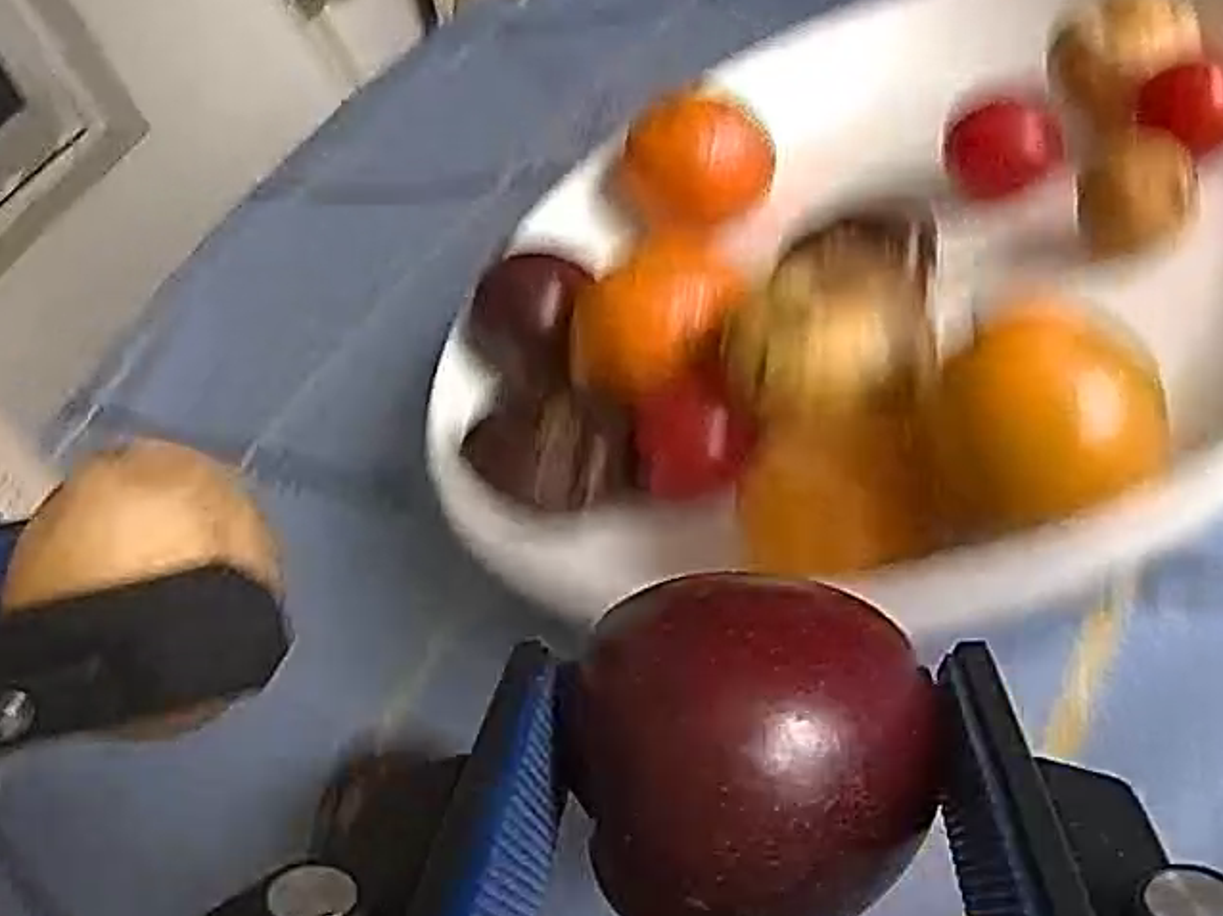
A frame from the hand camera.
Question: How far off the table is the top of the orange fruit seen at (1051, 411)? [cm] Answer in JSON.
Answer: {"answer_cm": 6.8}

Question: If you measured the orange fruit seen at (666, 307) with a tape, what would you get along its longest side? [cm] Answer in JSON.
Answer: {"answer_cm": 4.6}

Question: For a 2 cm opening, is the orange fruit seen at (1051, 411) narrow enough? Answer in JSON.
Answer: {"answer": false}

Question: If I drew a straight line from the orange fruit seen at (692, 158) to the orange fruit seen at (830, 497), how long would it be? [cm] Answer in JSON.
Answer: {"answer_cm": 16.4}

